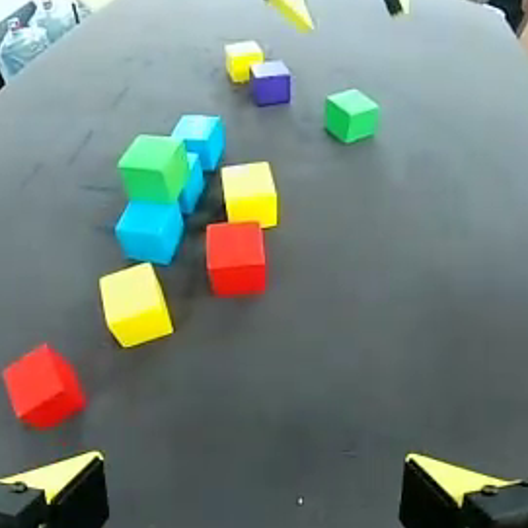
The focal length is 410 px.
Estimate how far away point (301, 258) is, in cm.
24.9
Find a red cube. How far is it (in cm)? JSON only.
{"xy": [45, 394], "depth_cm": 18.4}
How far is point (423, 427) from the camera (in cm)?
19.4
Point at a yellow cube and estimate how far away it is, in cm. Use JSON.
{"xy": [137, 312], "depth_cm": 20.4}
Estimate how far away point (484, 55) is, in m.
0.391
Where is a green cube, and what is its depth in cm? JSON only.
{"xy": [353, 112], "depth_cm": 27.5}
